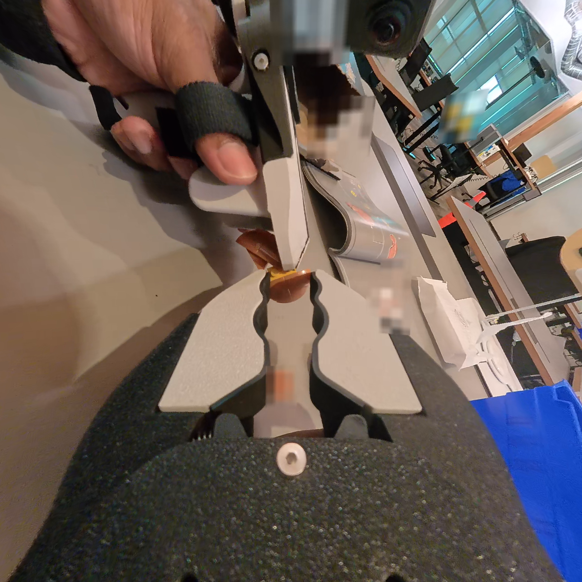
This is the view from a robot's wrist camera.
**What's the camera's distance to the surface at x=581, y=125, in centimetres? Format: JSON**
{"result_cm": 481.1}

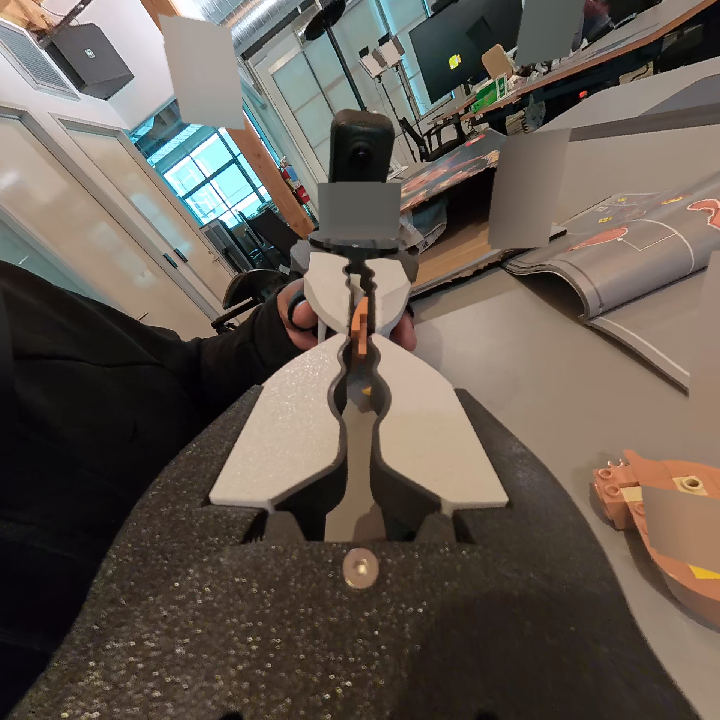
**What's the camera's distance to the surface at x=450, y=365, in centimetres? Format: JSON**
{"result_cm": 24.7}

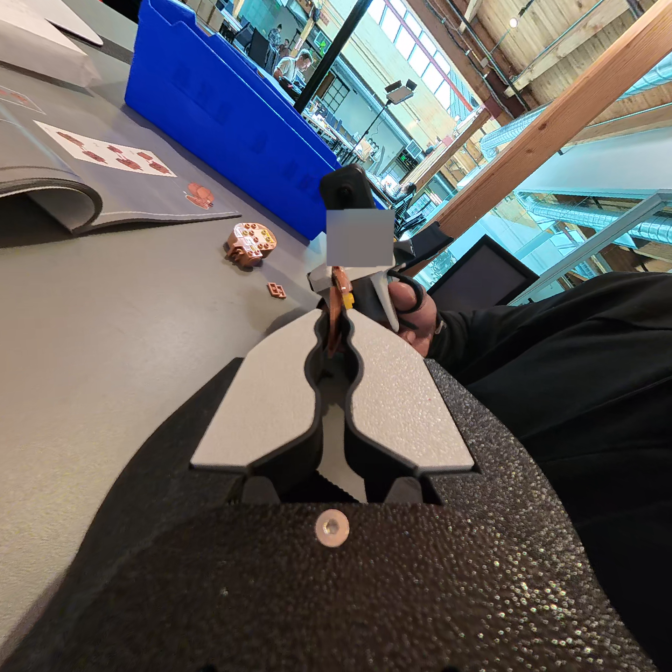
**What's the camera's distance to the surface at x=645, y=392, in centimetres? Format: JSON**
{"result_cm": 21.4}

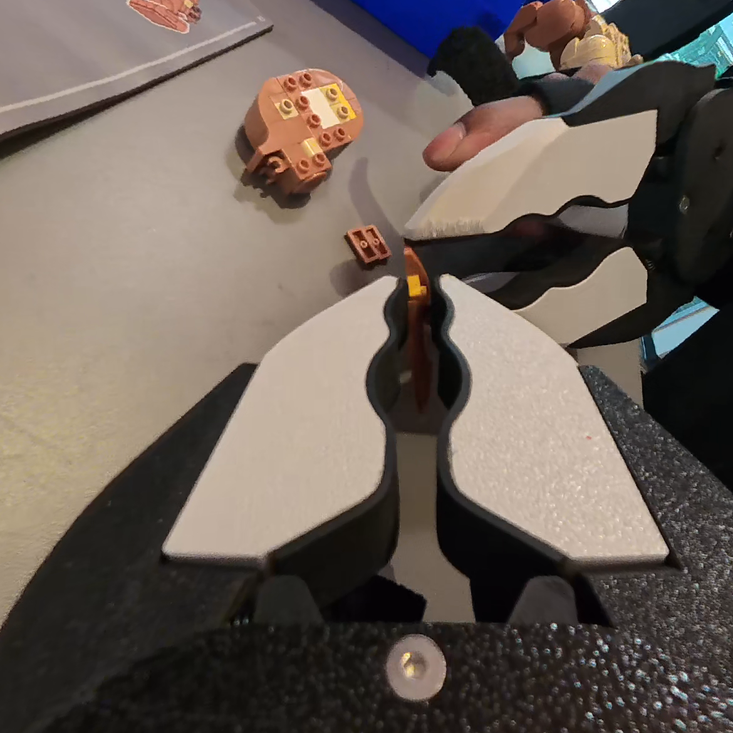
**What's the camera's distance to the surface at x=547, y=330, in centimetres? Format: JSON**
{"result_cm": 15.9}

